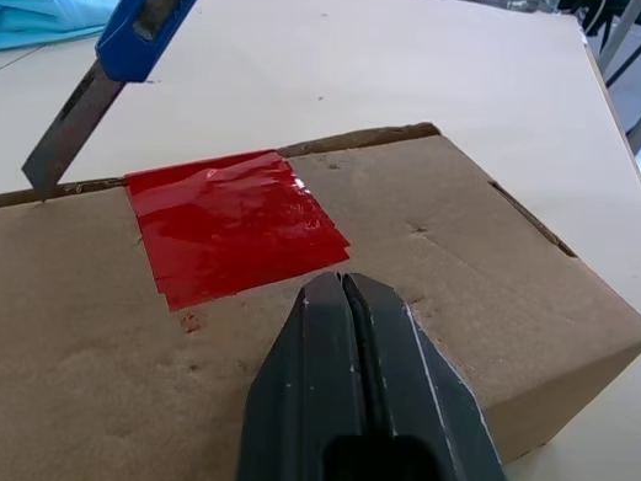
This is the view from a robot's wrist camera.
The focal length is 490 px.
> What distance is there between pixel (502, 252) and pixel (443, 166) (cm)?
4
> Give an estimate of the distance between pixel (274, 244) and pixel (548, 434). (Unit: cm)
10
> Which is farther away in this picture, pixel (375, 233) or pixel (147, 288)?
pixel (375, 233)
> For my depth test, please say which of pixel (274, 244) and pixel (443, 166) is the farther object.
pixel (443, 166)
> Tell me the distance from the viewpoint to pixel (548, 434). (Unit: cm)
14
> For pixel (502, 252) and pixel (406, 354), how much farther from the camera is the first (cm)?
6
